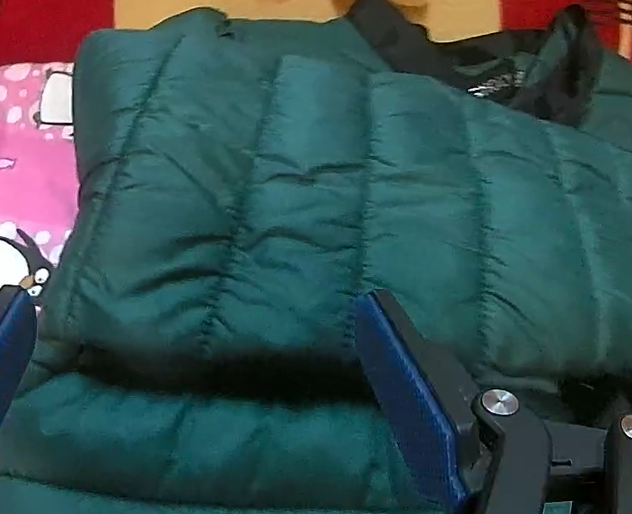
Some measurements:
**Quick one: the point at (62, 42) nearer the lens than the point at (384, 151)?**
No

**Quick one: the point at (500, 57) nearer the lens than the point at (460, 474)?**
No

**Quick one: the point at (109, 367) nearer the lens than the point at (387, 152)?**
Yes

**Range to the point at (354, 178)? Report lengths in mm. Tell me briefly.**
Approximately 201 millimeters.

**For the log: distance between the point at (62, 42) and the point at (387, 152)? Report lengths in mm. Tell me briefly.**
~233 millimeters

**Estimate the real-world distance between the point at (384, 151) and the point at (354, 178). Report lengths in mm. Answer in a sentence.**
I get 22 millimeters.

**Report the point-to-point distance between the point at (460, 474) and the point at (500, 57). Report lengths in mm. Answer in a sentence.**
I'd say 298 millimeters.

